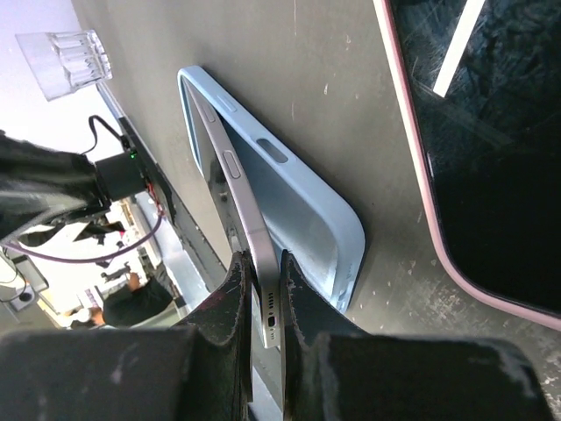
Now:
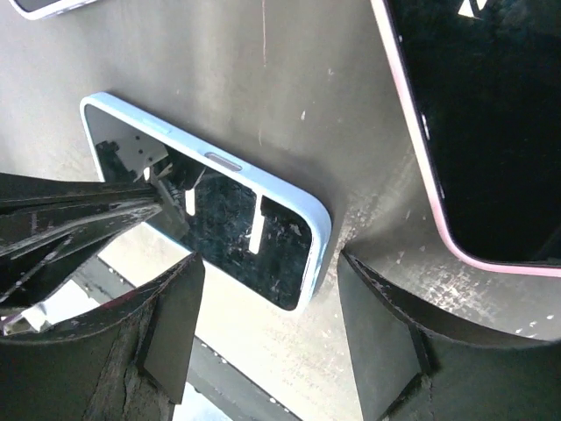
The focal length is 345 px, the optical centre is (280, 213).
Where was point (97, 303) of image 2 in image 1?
[188, 255]
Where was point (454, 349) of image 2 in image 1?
on the gripper
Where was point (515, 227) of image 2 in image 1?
[517, 252]
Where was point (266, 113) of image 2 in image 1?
[297, 86]
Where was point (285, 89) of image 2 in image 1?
[311, 59]
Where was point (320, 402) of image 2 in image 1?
hidden
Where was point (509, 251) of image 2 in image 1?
[510, 283]
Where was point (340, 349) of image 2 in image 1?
hidden
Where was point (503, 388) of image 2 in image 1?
on the gripper
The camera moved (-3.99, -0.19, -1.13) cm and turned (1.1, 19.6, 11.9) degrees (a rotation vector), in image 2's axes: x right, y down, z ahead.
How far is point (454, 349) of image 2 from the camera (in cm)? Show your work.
In image 1: it moves with the camera, so can't triangulate
Estimated depth ≈ 5.4 cm
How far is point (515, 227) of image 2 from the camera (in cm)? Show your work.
In image 1: (517, 252)
Lens distortion: small
Corrected for the turn = (517, 252) rotated by (-1.1, -19.6, -11.9) degrees = (375, 221)
Parallax in x = 375 - 515 = -140 px
Pixels from centre = 375 - 280 = 95 px
Depth = (focal length * move right - pixels from centre * move ahead) / parallax = (345 * (-3.99) - 95 * (-1.13)) / (-140) = (-1376.55 - (-107.35)) / (-140) = -1269.2 / (-140) = 9.1 cm
